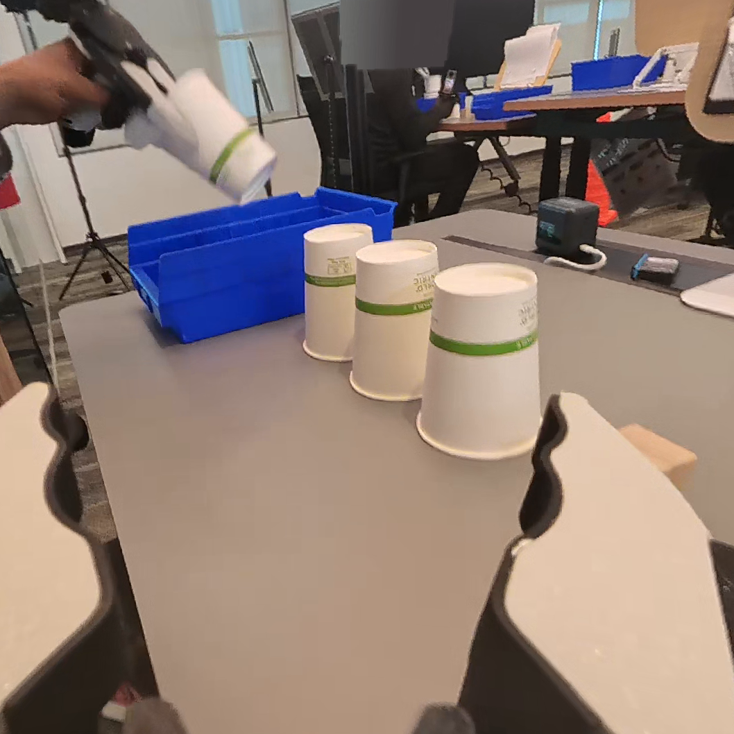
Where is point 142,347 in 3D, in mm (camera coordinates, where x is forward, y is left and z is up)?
(607, 256, 18)

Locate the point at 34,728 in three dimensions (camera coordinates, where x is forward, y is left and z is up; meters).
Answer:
(0.055, 0.037, -0.041)

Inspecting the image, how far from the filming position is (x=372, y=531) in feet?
1.06

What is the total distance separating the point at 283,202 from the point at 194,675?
68.3cm

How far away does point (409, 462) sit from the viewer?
0.39 meters

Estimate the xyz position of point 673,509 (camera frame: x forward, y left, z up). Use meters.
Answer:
(0.093, -0.047, -0.023)

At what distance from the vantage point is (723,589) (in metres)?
0.08

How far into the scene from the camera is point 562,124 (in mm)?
2367

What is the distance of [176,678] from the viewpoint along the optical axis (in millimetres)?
238

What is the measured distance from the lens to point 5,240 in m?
4.21

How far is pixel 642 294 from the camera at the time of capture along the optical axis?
0.64 m

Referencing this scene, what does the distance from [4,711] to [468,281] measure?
0.35 m

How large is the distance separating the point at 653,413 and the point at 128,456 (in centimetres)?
38.7

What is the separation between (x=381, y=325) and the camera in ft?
1.47

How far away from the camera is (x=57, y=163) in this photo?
4.29 metres
